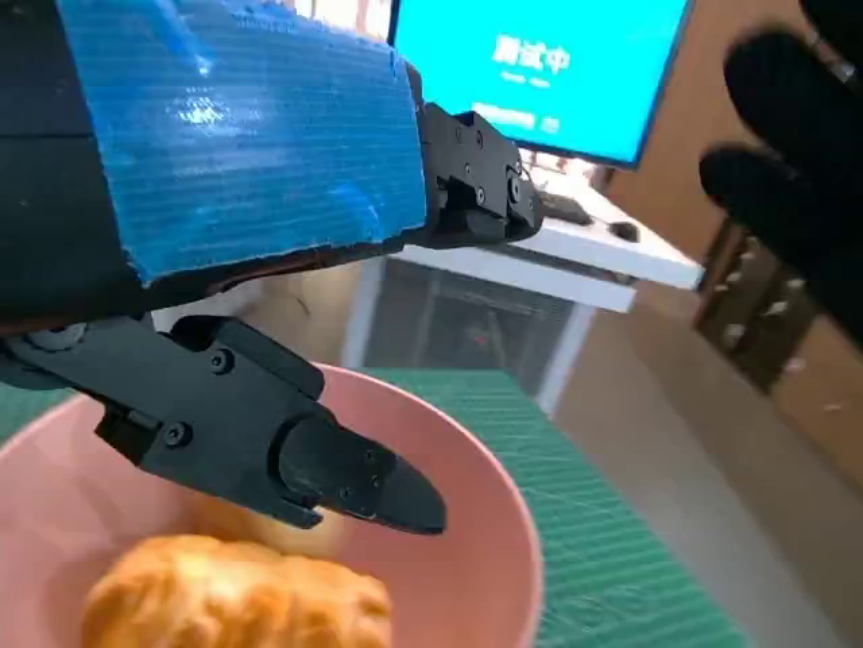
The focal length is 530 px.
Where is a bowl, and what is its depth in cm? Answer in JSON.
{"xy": [76, 505], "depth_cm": 19.7}
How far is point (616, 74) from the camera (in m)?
1.065
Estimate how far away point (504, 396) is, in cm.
48.7
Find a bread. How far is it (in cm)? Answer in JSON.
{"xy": [181, 590], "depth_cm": 17.2}
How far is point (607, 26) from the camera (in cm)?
103.3
